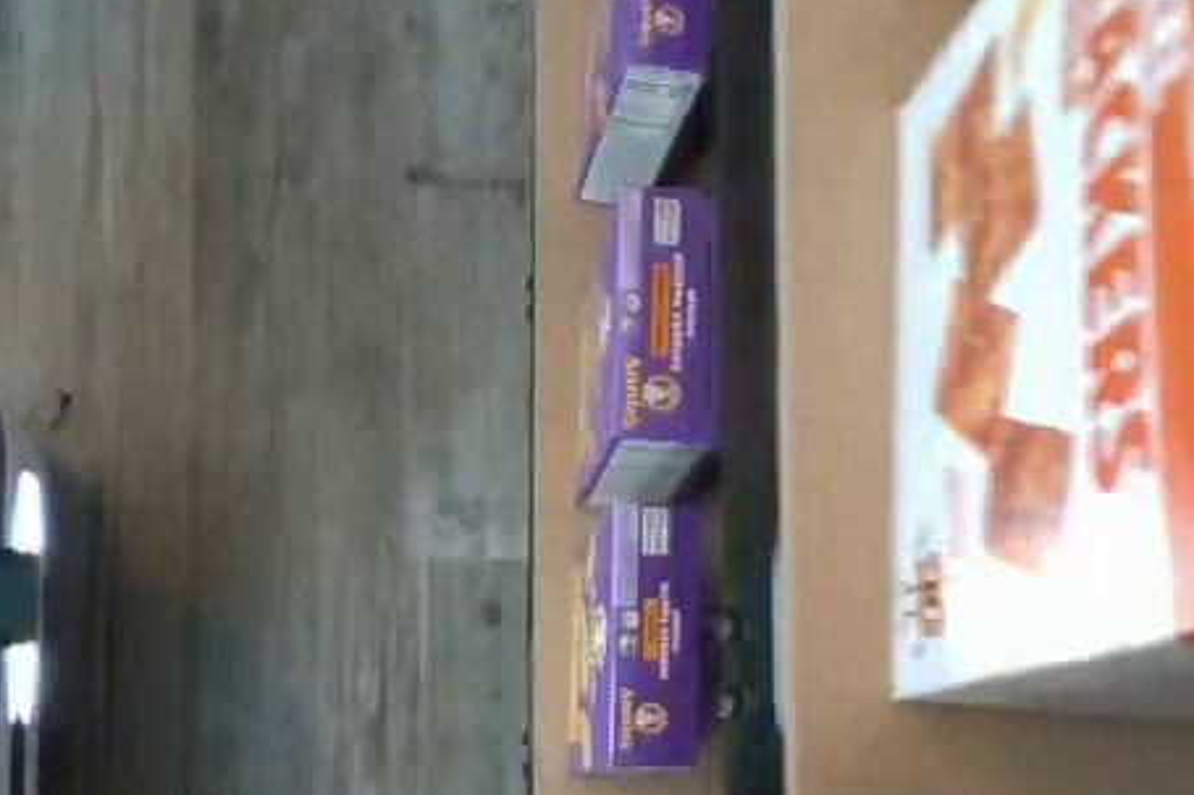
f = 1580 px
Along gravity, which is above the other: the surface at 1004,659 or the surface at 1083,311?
surface at 1083,311

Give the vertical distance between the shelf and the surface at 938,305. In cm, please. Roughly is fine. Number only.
4

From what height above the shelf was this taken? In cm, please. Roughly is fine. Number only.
34

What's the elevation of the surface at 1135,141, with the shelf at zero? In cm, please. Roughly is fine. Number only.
13

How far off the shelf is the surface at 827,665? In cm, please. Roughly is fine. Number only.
0

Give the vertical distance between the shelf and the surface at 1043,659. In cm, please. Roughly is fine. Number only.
8

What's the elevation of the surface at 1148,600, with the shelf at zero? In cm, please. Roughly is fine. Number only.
12

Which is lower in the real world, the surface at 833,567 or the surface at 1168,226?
surface at 833,567

